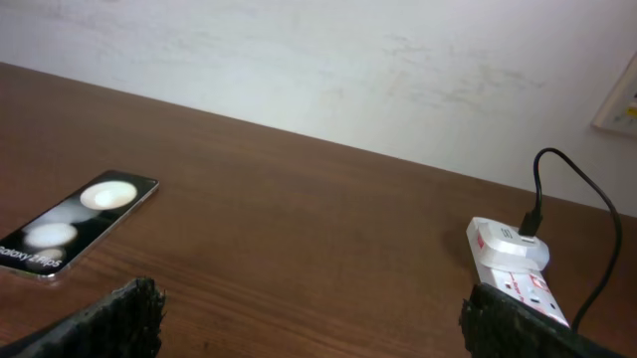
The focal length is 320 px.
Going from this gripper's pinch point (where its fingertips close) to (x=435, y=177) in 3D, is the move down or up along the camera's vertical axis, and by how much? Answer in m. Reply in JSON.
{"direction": "up", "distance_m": 0.035}

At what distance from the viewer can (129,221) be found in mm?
346

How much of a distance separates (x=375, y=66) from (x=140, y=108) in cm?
44.2

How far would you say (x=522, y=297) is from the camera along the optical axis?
0.310 m

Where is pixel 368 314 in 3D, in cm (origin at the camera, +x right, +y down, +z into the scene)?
(4.8, 12.5, 29.4)

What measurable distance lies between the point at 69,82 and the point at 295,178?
0.549 meters

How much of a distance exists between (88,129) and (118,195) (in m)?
0.213

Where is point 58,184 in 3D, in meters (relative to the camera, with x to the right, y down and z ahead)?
(-0.304, 0.008, 0.377)

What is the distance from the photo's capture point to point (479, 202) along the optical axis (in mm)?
517

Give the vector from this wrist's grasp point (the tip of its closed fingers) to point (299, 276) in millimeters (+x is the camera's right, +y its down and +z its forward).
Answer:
(-16, 63, 225)

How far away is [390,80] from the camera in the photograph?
0.554 meters

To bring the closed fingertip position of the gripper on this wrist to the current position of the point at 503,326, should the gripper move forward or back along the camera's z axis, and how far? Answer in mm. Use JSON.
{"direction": "back", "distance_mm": 18}

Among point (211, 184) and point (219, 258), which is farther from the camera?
point (211, 184)

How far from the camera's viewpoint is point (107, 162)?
0.434 m

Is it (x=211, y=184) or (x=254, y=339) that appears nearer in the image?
(x=254, y=339)

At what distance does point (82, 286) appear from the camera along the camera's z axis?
0.880ft

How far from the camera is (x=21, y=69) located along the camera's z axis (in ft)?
2.243

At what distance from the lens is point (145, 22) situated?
59.1 cm

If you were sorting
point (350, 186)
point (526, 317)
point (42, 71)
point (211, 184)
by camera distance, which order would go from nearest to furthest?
point (526, 317) → point (211, 184) → point (350, 186) → point (42, 71)

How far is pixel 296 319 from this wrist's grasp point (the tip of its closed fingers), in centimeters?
20.3

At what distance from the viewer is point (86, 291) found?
0.265 meters

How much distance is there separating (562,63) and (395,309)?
0.473m

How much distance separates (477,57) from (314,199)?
35.0 centimetres

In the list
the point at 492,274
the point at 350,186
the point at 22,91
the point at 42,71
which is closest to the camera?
the point at 492,274

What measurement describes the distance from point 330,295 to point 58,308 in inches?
8.75

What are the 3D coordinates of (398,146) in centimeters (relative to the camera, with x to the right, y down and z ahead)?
(15.5, -5.8, 60.3)

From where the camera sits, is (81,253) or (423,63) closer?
(81,253)
